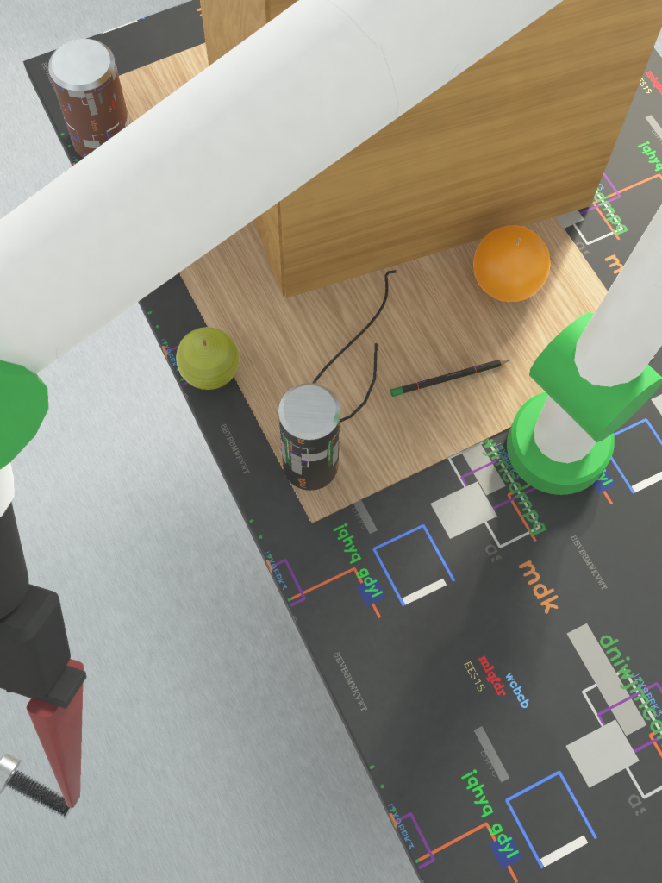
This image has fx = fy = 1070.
> Distance between the can at [88, 93] and the pencil at [446, 377] please
[centimeters] Round it.
My estimate is 45 cm.
> The pencil at [446, 377] vs the bolt at [28, 785]: how much deeper into the scene is the first, in centimeters? Round it.
Around 43 cm, I think.
> Which is further off, point [47, 506] or point [541, 170]?
The more distant is point [47, 506].
> What depth does the camera see the can at [88, 93] at, in centimeters? Round it.
It's about 106 cm away.
> Range to point [18, 239], in centimeters? Round it.
About 41 cm from the camera.
> Check which of point [348, 444] and point [251, 752] is farther from the camera.
It's point [251, 752].
> Estimate the distance between the camera and point [94, 125]. [centimeters] Round it.
Estimated at 111 cm.
> How far back from the lens is point [140, 710], in centimeters? Round it.
That's 174 cm.
